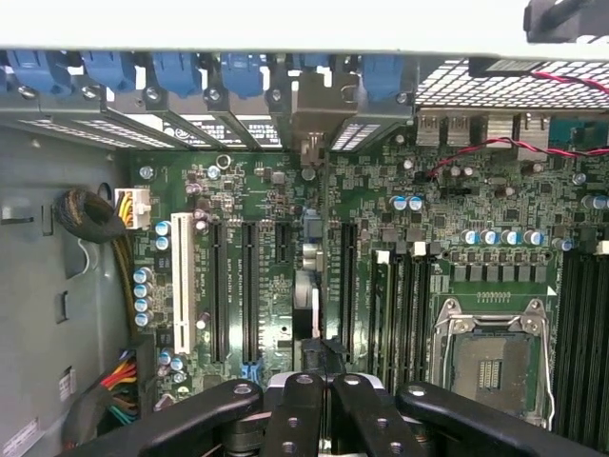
Query: Please compare the spot at pixel (346, 109) and the spot at pixel (29, 212) and say which is nearer to the camera.
Result: spot at pixel (346, 109)
Query: The spot at pixel (134, 198) or the spot at pixel (292, 366), farther from camera?
Result: spot at pixel (292, 366)
Query: In three-dimensional space, how far apart are the spot at pixel (29, 212) and the spot at pixel (604, 256)? Give it in meters. Leave out the unit.
Result: 0.316
Query: The spot at pixel (604, 256) — depth? Give it in meters. Leave out the unit.
Result: 0.233
Query: Give the 3D distance separating the spot at pixel (292, 366) and the spot at pixel (114, 181). Give it in meters. Leave out the unit.
Result: 0.160
